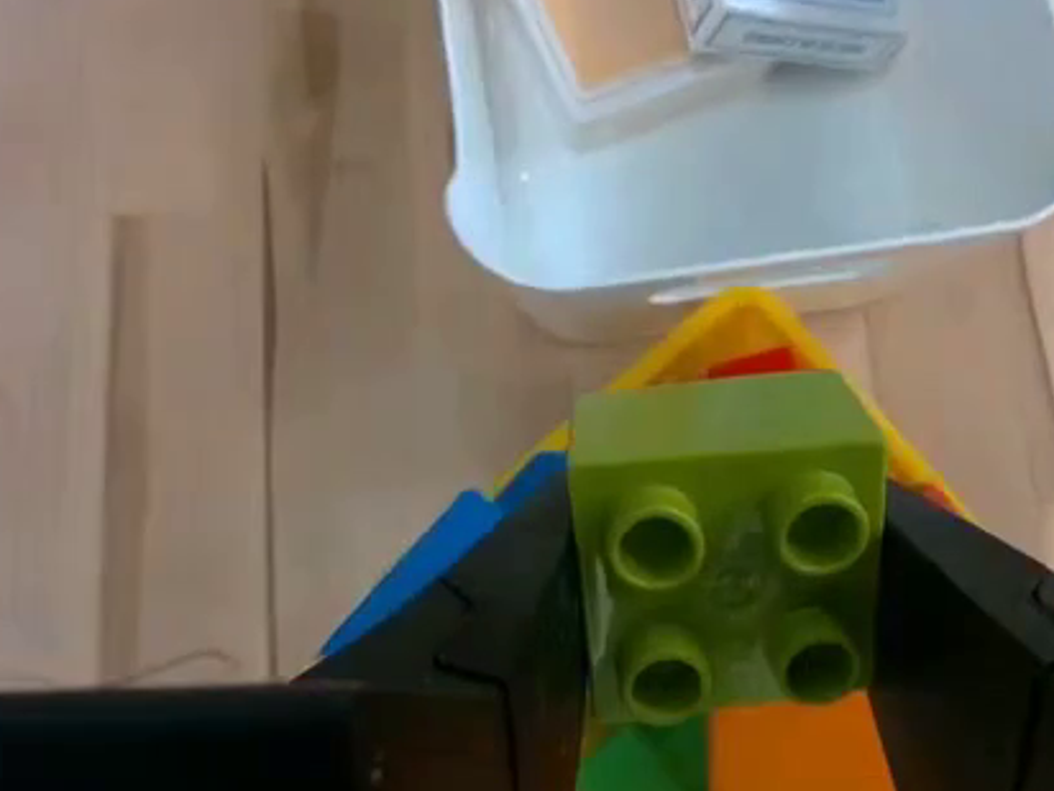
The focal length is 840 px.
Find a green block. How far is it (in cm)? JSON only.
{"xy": [722, 469], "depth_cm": 8.2}
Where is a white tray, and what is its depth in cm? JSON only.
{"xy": [786, 188], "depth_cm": 25.3}
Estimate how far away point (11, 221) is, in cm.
24.0
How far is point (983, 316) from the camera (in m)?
0.254
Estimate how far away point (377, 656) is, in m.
0.061
